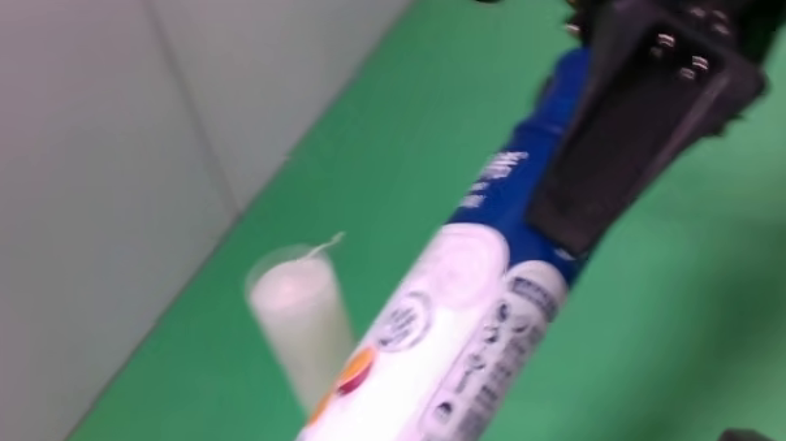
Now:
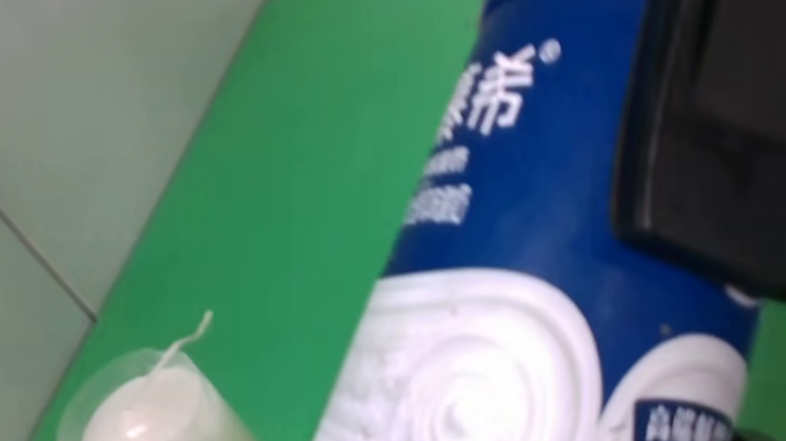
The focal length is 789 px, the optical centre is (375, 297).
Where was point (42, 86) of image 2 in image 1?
[299, 83]
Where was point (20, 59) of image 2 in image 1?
[292, 61]
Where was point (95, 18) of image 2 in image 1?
[346, 43]
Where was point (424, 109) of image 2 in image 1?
hidden
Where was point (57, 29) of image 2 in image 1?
[320, 45]
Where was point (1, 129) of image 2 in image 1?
[267, 106]
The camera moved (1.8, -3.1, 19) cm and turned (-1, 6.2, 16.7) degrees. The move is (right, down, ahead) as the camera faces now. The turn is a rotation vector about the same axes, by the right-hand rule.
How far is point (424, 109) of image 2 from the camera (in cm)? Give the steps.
Match in image 1: hidden, so can't triangulate
Estimated depth ~ 46.5 cm
